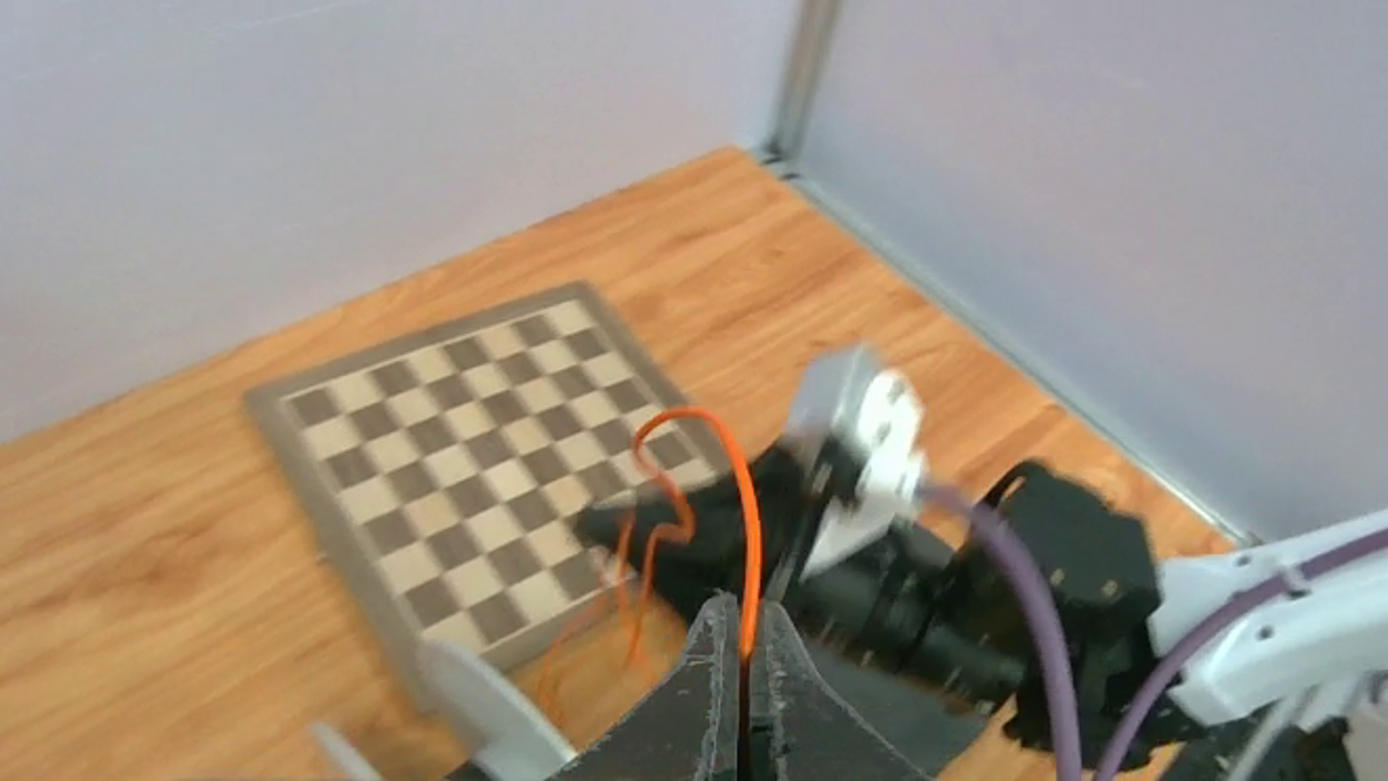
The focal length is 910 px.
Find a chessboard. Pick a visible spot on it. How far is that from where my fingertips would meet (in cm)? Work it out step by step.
Where the fingertips would meet: at (745, 618), depth ~ 14.9 cm
Chessboard: at (450, 439), depth ~ 66.0 cm
Ahead = object depth - fingertip depth = 66.0 - 14.9 = 51.1 cm
Right of the fingertips ~ -21.9 cm
Down from the fingertips ~ -7.0 cm
Straight-line distance = sqrt(ahead**2 + right**2 + down**2) = sqrt(51.1**2 + (-21.9)**2 + (-7.0)**2) = 56.0 cm
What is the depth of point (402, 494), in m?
0.626
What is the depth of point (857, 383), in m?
0.322
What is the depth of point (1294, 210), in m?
0.703
